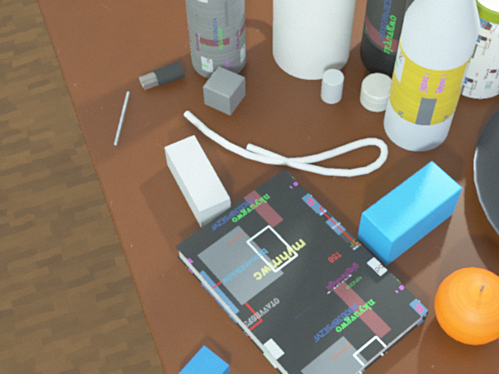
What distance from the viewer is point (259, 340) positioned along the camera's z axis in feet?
2.187

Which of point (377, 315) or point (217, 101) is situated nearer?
point (377, 315)

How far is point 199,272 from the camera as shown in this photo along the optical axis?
699mm

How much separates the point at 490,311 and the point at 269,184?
21.5cm

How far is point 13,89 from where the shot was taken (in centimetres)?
175.9

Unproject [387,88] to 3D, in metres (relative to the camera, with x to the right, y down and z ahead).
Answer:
(0.128, -0.092, 0.795)

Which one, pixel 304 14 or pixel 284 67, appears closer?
pixel 304 14

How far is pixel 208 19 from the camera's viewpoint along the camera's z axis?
0.755m

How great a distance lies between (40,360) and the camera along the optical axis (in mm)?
1445

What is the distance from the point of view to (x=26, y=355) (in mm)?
1450

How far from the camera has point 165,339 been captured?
2.260 feet

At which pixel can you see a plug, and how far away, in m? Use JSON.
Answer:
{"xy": [162, 75], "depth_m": 0.820}

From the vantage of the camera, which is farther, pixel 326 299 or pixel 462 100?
pixel 462 100

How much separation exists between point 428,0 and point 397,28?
0.112m

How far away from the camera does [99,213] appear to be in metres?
1.598

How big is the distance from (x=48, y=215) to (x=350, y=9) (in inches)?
38.27

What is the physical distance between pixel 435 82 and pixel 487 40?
0.264 ft

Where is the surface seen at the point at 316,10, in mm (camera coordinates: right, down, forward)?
(59, -155, 750)
